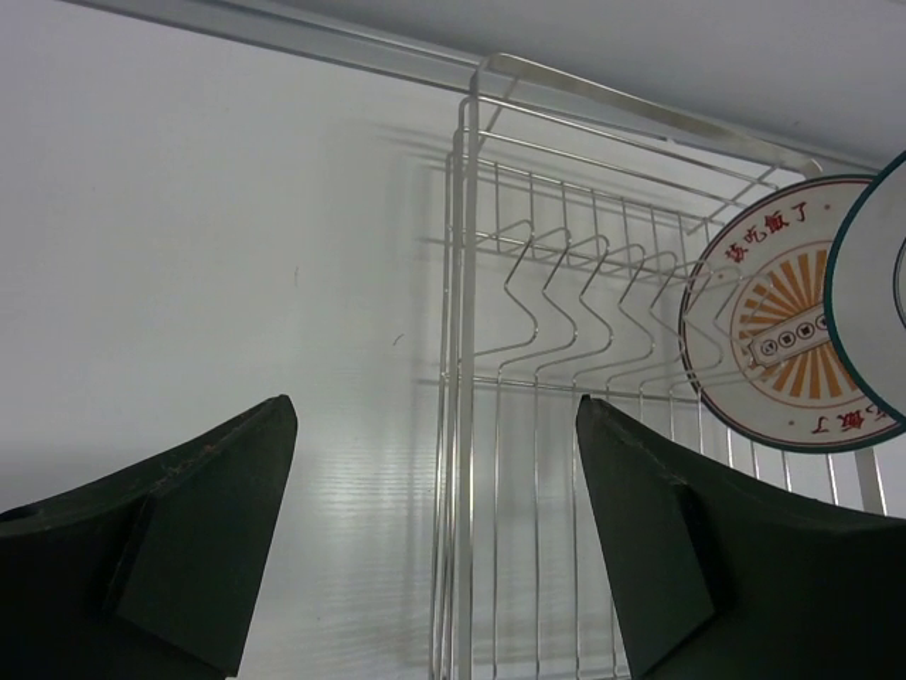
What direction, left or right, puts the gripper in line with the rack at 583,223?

Should be right.

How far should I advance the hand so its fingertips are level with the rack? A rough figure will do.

Roughly 307 millimetres ahead of the tips.

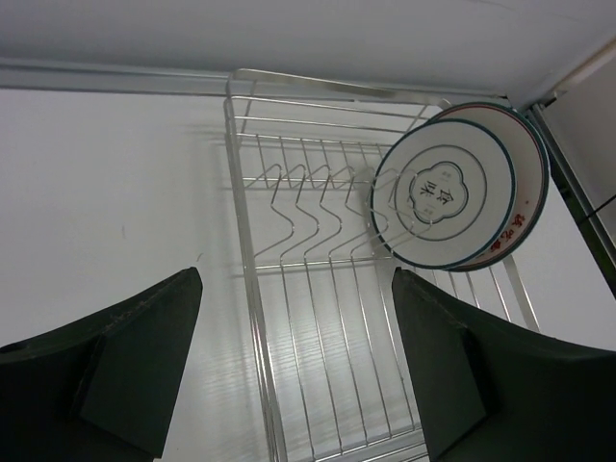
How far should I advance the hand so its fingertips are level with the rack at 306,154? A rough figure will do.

Roughly 334 millimetres ahead of the tips.

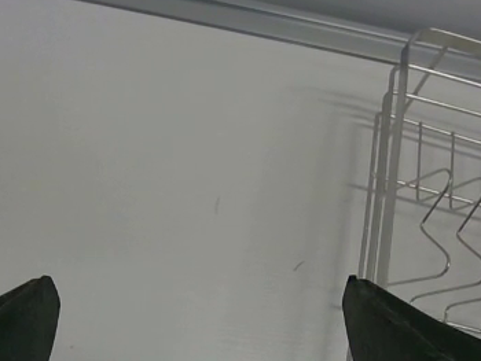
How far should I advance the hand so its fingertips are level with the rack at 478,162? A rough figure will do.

Roughly 277 millimetres ahead of the tips.

